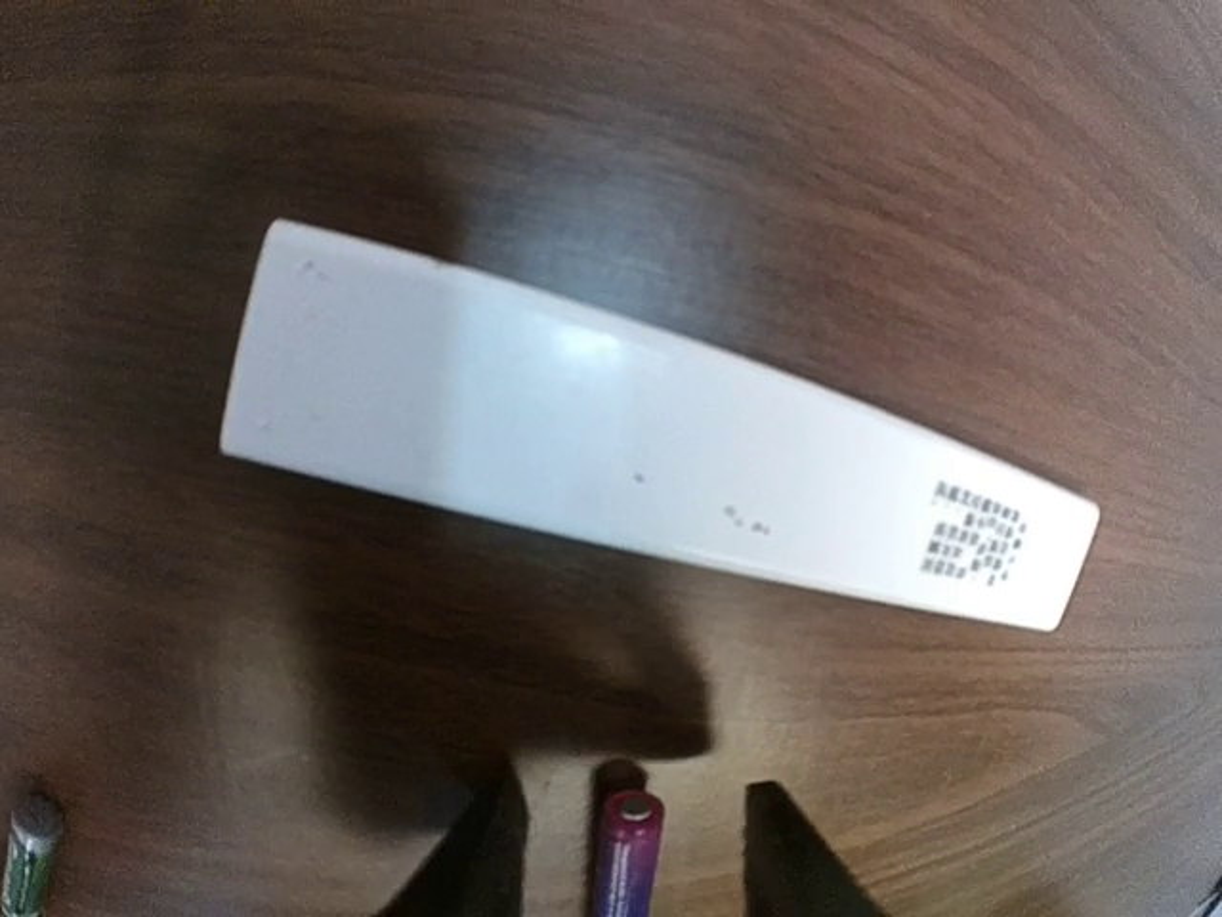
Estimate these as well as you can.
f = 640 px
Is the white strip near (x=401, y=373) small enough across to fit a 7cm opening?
Yes
